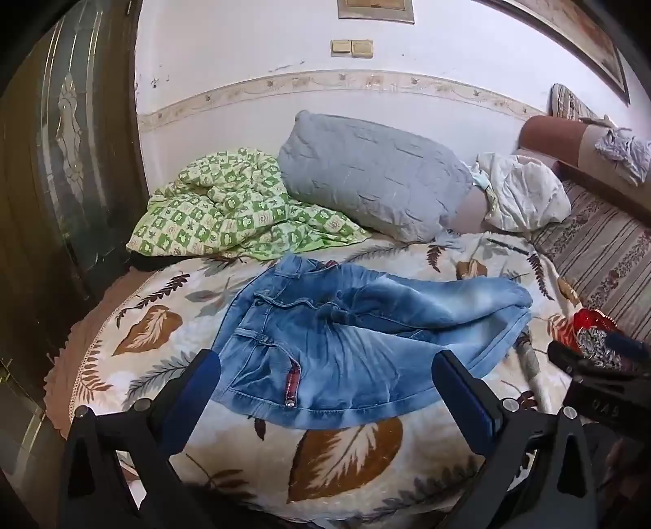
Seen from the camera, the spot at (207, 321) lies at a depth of 41.5 centimeters.
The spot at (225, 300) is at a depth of 47.4 centimeters.
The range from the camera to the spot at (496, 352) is 27.4 centimeters.
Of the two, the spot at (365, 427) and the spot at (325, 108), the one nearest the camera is the spot at (365, 427).
